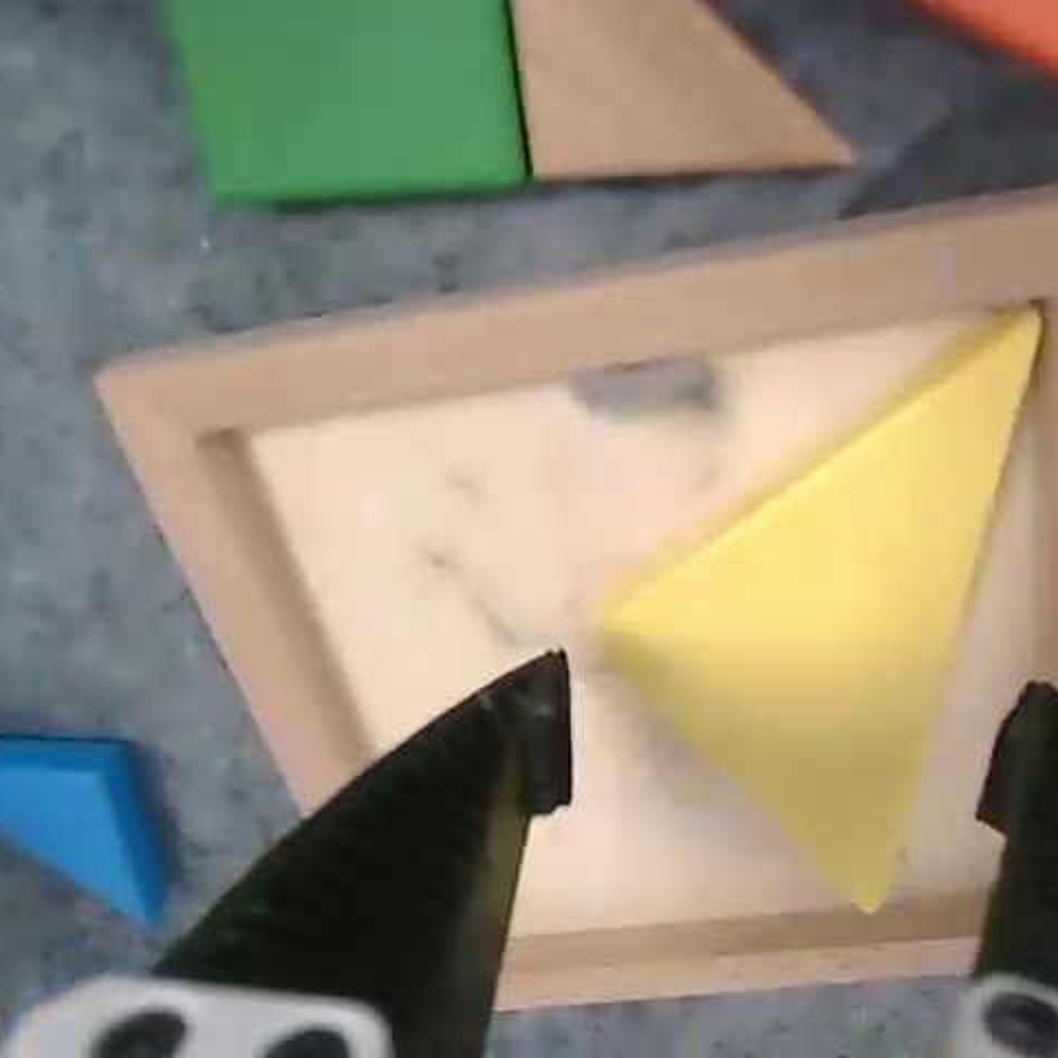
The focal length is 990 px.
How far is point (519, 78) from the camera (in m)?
0.108
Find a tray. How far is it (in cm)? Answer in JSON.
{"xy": [598, 331], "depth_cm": 11.7}
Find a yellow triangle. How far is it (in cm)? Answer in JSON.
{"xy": [860, 640], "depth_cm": 14.0}
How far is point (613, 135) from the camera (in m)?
0.109
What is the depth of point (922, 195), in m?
0.118
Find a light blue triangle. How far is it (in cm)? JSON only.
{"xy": [45, 805], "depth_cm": 15.4}
